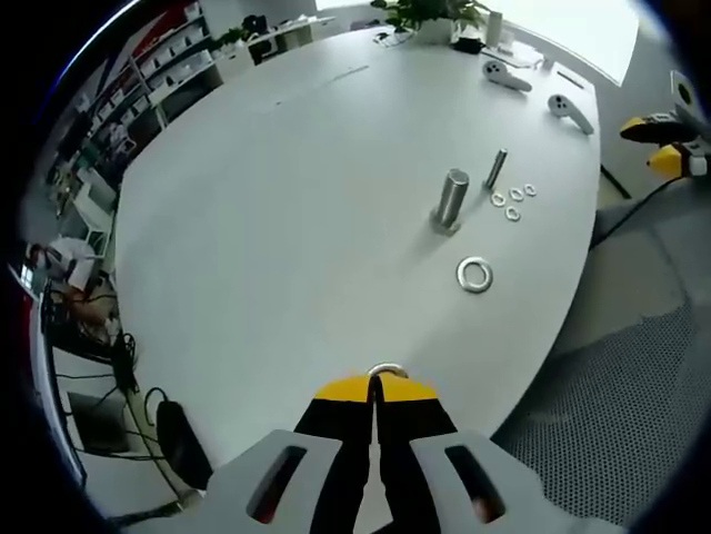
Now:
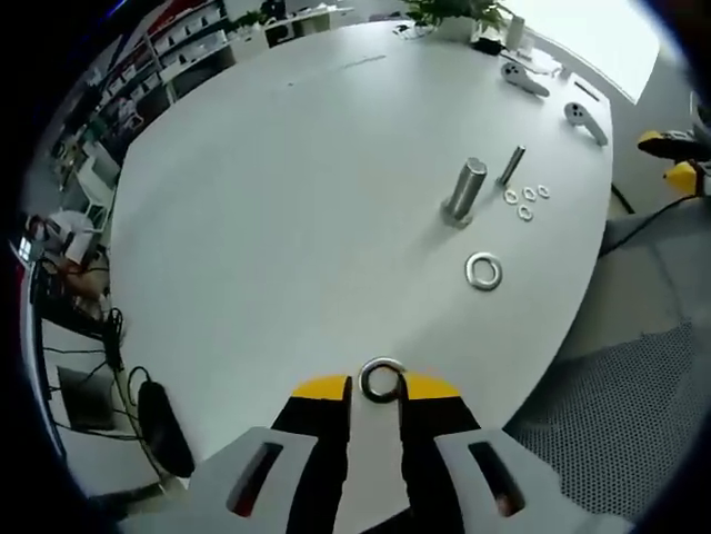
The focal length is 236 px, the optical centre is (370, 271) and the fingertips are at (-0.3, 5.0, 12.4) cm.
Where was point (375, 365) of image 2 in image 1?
[378, 371]
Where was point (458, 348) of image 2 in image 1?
[454, 352]
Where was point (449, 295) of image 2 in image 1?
[442, 301]
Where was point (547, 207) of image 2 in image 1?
[534, 205]
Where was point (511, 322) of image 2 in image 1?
[504, 322]
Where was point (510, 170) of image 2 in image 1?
[495, 174]
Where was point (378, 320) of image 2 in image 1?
[377, 330]
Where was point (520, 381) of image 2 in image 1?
[513, 381]
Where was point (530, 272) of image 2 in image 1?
[519, 272]
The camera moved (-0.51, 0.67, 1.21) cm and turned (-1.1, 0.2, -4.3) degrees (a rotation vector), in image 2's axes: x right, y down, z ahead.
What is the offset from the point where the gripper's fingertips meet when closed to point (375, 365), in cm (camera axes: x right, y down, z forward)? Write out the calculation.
In image 1: (378, 371)
Lens distortion: small
With the camera's turn undone = (378, 371) rotated by (1.1, -0.2, 4.3) degrees = (370, 366)
Parallax in x = 370 − 375 = -5 px, too small to triangulate
Depth by eye ≈ 17.0 cm
Right of the camera ≈ 0.4 cm
Down from the camera ≈ 7.2 cm
Offset = (right, down, depth) − fingertips = (0.4, 7.2, 17.0) − (-0.3, 5.0, 12.4) = (0.7, 2.2, 4.6) cm
Between the fingers? no
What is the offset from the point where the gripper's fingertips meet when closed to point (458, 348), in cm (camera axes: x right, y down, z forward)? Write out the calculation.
In image 1: (454, 352)
Lens distortion: small
With the camera's turn undone = (454, 352) rotated by (1.1, -0.2, 4.3) degrees = (446, 353)
Parallax in x = 446 − 458 = -12 px
Pixels from centre = 446 − 370 = 76 px
Depth = (focal length × move right − pixels from centre × move ahead) / parallax = (236 × (-0.51) − 76 × 1.21) / (-12) = (-120.36 − 91.96) / (-12) = -212.32 / (-12) = 17.7 cm
Right of the camera ≈ 7.2 cm
Down from the camera ≈ 6.3 cm
Offset = (right, down, depth) − fingertips = (7.2, 6.3, 17.7) − (-0.3, 5.0, 12.4) = (7.5, 1.3, 5.3) cm
Between the fingers? no
